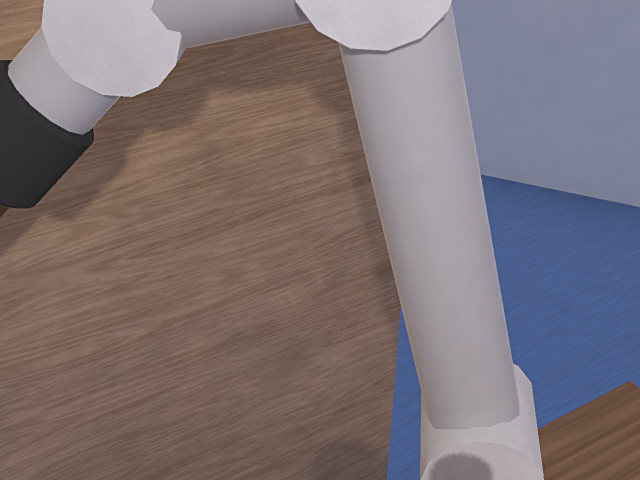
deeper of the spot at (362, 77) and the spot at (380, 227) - The spot at (380, 227)
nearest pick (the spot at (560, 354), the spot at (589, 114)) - The spot at (560, 354)
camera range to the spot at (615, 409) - 77.3cm
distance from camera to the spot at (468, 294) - 49.4cm
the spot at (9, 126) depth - 50.0cm
